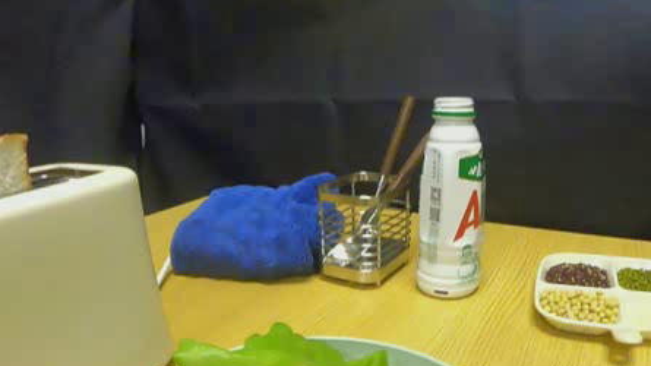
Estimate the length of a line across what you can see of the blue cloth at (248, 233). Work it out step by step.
Actual size ≈ 16.5 cm
Edges: (170, 245), (319, 223)
Size in the image = √((319 − 170)² + (245 − 223)²) = 151 px
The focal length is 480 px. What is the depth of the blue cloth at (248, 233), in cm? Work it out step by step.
Depth = focal length × actual size / size in the image = 480 × 16.5 / 151 = 52.5 cm
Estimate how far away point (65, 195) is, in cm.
24.7
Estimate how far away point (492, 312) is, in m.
0.41
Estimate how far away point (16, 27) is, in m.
0.83
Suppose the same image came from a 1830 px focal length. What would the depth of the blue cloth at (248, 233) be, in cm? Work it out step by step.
Depth = focal length × actual size / size in the image = 1830 × 16.5 / 151 = 200.0 cm
